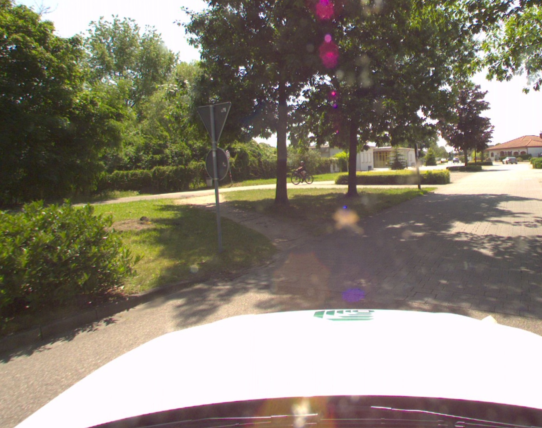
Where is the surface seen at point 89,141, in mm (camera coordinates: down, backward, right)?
(-3370, -18743, -8116)

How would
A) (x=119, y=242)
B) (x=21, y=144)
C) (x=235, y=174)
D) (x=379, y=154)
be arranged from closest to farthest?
(x=119, y=242), (x=21, y=144), (x=235, y=174), (x=379, y=154)

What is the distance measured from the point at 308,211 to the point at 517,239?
649cm

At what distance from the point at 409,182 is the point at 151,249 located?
18.2 metres

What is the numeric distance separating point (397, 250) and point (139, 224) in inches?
270

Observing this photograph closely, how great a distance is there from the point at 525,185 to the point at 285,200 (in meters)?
12.7

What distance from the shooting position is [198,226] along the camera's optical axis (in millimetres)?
10327

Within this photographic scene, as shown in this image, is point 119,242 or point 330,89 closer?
point 119,242

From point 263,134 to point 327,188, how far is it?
254 inches

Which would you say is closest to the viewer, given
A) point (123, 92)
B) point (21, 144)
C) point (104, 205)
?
point (104, 205)

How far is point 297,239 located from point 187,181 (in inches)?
780

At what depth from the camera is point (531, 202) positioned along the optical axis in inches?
443

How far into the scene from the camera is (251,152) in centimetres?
3132

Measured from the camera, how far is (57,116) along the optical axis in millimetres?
16581

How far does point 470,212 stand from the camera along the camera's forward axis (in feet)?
32.1

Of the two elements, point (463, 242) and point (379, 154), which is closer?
point (463, 242)

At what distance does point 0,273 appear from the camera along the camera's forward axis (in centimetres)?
400

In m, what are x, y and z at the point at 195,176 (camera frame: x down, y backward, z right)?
(-2.60, -27.11, -4.98)

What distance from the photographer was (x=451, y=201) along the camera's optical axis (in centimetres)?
1250

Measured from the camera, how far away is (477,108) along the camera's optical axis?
38193 millimetres

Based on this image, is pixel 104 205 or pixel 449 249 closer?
pixel 449 249

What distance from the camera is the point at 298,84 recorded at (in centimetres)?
1096

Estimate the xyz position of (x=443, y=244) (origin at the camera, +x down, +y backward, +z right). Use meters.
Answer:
(0.57, -6.50, 3.15)
